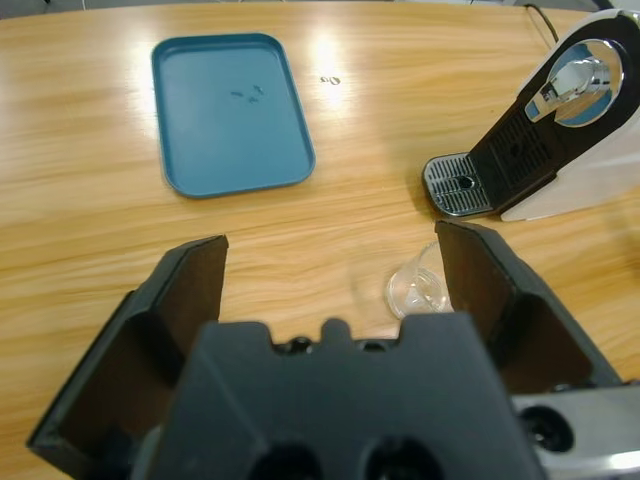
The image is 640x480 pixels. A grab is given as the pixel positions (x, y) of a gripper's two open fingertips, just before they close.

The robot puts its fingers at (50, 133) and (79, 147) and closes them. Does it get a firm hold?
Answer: No

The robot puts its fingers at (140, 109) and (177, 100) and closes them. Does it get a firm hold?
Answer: Yes

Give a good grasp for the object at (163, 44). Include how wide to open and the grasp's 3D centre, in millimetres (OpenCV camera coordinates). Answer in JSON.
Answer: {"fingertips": [[286, 105], [306, 103]], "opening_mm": 28, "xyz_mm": [-40, -204, 391]}

